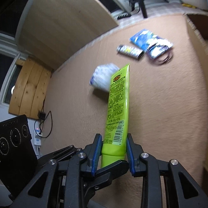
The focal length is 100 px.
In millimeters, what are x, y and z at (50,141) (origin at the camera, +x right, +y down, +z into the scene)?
(-267, 177, 407)

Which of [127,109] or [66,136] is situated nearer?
[127,109]

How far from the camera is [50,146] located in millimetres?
396

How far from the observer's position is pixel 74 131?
0.28 m

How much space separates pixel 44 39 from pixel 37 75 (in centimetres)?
31.6

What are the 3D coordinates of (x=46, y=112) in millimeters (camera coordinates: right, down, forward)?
(-346, 45, 526)

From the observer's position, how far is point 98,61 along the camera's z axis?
294mm

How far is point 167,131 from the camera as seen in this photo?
125 millimetres

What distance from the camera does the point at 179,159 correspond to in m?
0.10

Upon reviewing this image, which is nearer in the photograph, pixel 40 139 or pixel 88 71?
pixel 88 71

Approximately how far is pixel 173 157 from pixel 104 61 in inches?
11.16

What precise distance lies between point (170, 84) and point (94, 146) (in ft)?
0.50

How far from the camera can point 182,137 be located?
0.343ft

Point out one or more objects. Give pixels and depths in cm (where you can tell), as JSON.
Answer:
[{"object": "blue packet", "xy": [146, 40], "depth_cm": 18.6}, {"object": "tissue pack", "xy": [103, 77], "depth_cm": 20.8}, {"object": "cardboard box", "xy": [197, 41]}, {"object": "small striped stick", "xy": [130, 50], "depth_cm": 20.5}, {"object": "tan table", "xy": [168, 99], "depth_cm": 13.6}, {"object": "green tube", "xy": [118, 110], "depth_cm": 12.0}]

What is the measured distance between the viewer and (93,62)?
1.028ft

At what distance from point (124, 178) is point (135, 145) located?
0.11 metres

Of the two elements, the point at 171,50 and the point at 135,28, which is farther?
the point at 135,28

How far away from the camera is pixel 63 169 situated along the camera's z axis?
6.3 cm
